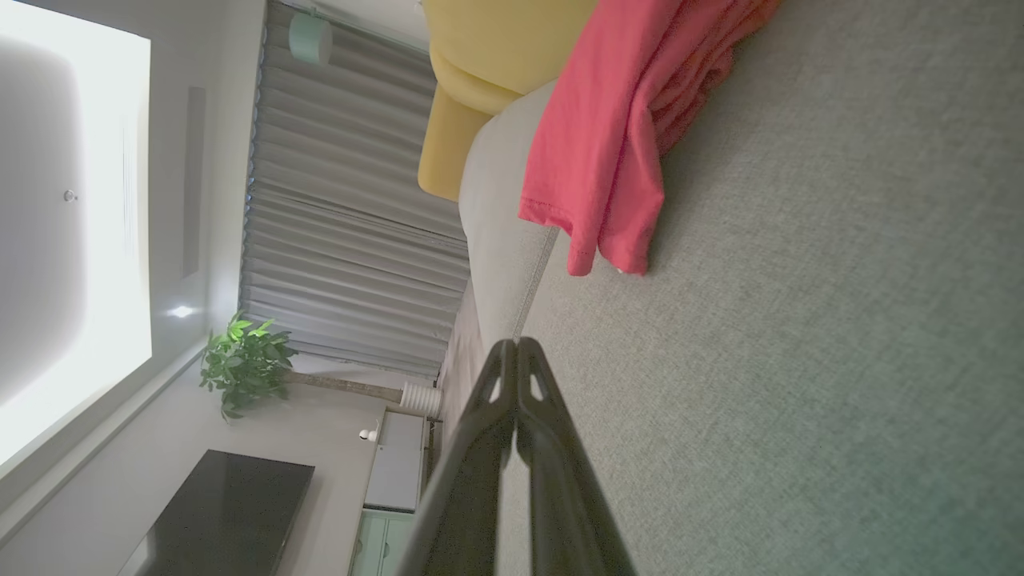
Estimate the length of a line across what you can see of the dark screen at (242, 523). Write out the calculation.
Actual size ≈ 71.9 cm
Endpoints: (163, 511), (289, 531)
Size in the image = √((289 - 163)² + (531 - 511)²) = 128 px
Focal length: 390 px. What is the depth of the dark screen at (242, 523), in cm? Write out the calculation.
Distance from the camera = focal length × actual size / size in the image = 390 × 71.9 / 128 = 219.1 cm
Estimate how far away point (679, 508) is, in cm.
16.1
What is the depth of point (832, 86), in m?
0.14
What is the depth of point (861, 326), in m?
0.11
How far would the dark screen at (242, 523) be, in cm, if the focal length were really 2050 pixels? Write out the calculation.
Distance from the camera = focal length × actual size / size in the image = 2050 × 71.9 / 128 = 1151.5 cm
